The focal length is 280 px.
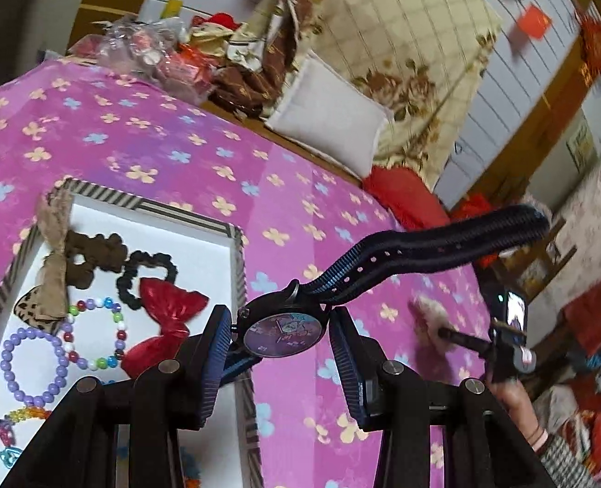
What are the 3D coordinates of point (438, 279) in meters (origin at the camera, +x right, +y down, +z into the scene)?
(0.368, 0.094, 0.686)

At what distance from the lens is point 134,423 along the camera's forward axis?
0.153 feet

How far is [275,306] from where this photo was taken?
0.10m

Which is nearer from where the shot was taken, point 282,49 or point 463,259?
point 463,259

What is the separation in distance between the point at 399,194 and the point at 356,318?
574 mm

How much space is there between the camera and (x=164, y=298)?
0.23 metres

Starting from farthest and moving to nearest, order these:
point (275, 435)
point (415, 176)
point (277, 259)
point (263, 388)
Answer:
point (415, 176)
point (277, 259)
point (263, 388)
point (275, 435)

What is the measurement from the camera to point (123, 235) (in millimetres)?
272

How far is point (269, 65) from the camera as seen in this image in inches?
31.53

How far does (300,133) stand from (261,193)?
0.48 metres

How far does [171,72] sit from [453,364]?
1004 millimetres

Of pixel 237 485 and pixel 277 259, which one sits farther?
pixel 277 259

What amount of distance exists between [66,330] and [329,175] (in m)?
0.68

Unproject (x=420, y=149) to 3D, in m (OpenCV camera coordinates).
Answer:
(0.507, -0.393, 1.065)

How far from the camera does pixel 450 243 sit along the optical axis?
76 mm

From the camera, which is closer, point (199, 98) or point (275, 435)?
point (275, 435)

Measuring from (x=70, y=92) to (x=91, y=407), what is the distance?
24.36 inches

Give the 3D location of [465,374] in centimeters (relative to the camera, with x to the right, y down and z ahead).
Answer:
(33.8, 25.9, 46.0)

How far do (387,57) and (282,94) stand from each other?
1.433 feet

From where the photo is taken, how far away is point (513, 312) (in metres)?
0.29

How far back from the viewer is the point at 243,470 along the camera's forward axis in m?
0.18

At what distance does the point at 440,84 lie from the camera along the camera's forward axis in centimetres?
89.5

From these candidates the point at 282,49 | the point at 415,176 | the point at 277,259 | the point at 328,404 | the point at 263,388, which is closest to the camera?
the point at 263,388
